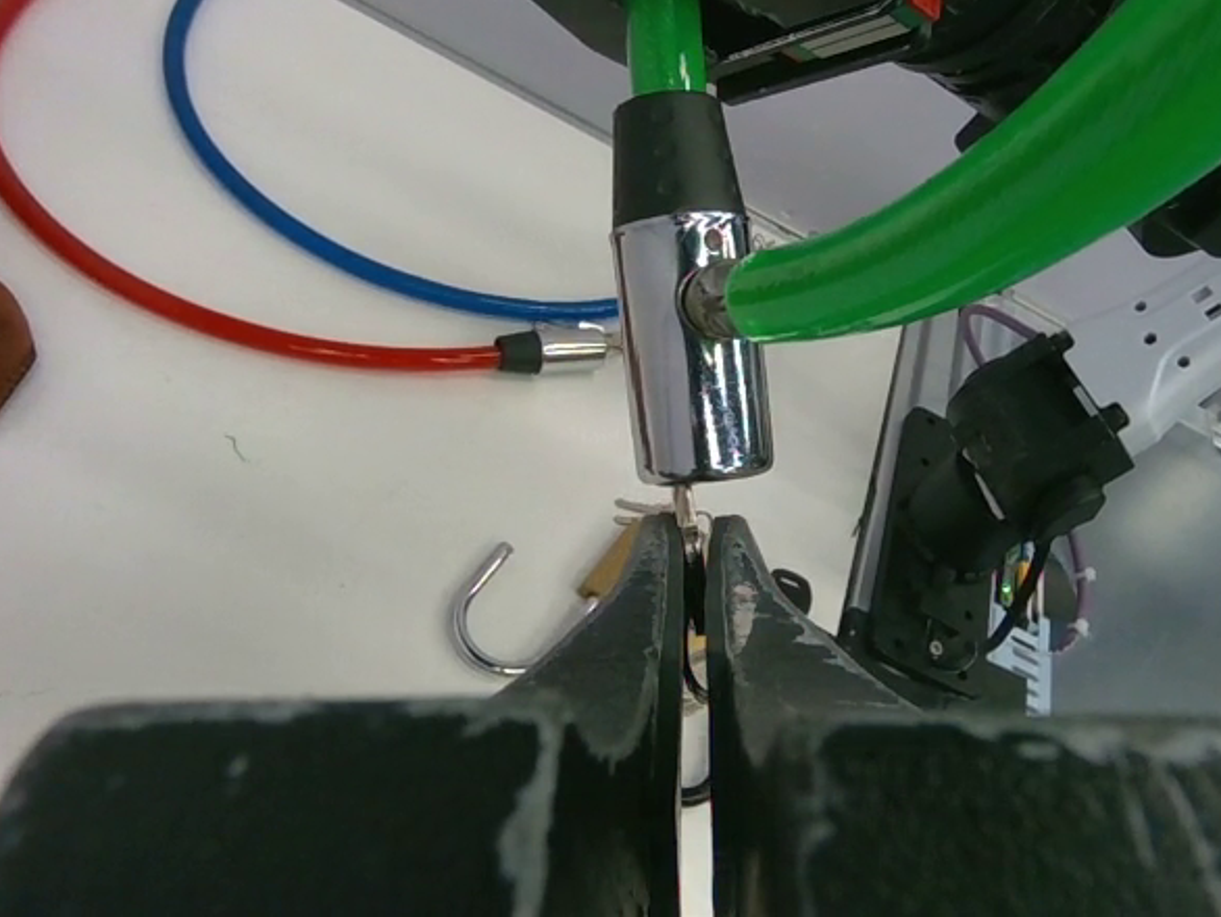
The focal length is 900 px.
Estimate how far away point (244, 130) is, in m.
0.540
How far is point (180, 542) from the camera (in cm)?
37.9
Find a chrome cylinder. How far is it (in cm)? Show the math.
Location: (701, 407)
Edges: (677, 213), (708, 480)
Span in pixels = √((708 - 677)² + (480 - 213)²) = 269 px
Real span ≈ 3.7 cm
Distance = focal length · real span / span in pixels = 900 · 3.7 / 269 = 12.4 cm
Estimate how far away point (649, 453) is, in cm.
12.6
